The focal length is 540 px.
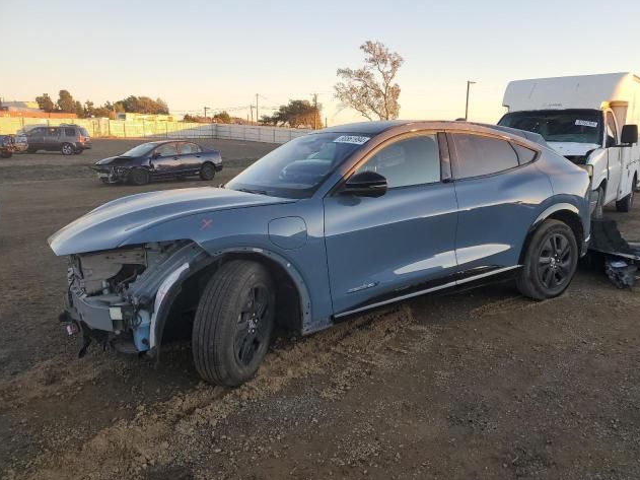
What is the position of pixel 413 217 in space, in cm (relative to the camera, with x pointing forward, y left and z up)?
(396, -69, 17)

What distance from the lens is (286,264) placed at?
134 inches

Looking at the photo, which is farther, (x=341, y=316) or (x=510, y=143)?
(x=510, y=143)

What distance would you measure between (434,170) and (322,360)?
172 centimetres

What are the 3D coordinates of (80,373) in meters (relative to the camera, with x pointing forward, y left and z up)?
(3.63, 1.62, -0.91)

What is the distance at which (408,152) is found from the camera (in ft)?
13.6

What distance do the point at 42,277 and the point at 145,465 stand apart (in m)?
4.11

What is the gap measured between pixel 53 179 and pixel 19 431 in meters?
17.9

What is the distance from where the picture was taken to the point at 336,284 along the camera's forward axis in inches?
142

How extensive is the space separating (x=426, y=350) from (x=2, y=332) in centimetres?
339

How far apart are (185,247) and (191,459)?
3.82 ft

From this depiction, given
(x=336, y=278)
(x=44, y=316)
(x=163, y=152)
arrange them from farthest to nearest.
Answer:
1. (x=163, y=152)
2. (x=44, y=316)
3. (x=336, y=278)

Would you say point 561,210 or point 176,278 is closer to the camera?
point 176,278

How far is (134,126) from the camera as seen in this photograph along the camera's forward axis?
205ft

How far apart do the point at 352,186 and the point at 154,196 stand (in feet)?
5.02

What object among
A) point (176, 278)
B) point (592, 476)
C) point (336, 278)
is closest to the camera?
point (592, 476)

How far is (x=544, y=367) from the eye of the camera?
12.2 feet

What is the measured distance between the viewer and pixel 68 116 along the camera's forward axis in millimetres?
73514

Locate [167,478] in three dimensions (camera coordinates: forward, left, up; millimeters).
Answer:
(2567, 730, -1143)

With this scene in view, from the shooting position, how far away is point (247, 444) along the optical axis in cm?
283

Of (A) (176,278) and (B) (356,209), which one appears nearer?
(A) (176,278)

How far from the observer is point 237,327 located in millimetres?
3287

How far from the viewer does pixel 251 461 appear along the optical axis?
2692 millimetres
